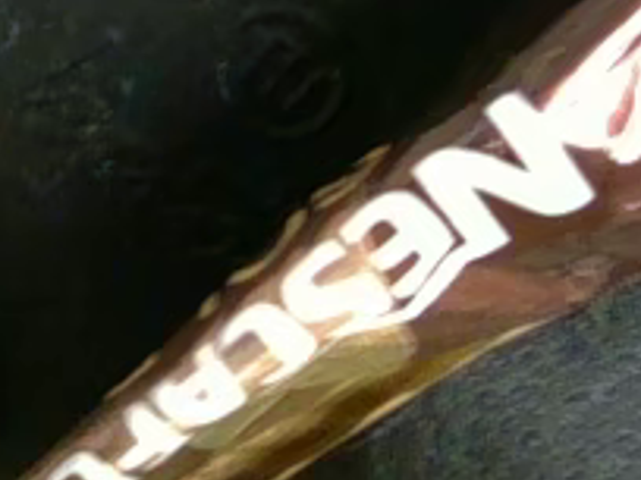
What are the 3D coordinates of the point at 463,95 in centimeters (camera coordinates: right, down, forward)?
(1.1, -1.1, 8.4)

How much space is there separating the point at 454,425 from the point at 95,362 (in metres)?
0.043

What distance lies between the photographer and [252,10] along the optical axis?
4.28 inches

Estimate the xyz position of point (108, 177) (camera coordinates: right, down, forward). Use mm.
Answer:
(-25, -7, 118)

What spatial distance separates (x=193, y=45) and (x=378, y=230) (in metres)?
0.039

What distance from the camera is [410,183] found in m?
0.082

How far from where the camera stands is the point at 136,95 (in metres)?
0.114

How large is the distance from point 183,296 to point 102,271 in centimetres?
1.1

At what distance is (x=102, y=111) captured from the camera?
0.378ft

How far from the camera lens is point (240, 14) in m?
0.109

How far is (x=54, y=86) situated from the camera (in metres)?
0.115

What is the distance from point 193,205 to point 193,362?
0.032 meters

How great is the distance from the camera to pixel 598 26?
3.07 inches

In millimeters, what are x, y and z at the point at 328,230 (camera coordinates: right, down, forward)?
(0, -1, 84)

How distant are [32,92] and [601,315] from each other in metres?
0.067

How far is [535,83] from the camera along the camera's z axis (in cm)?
7.9

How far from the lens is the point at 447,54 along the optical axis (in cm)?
10.7
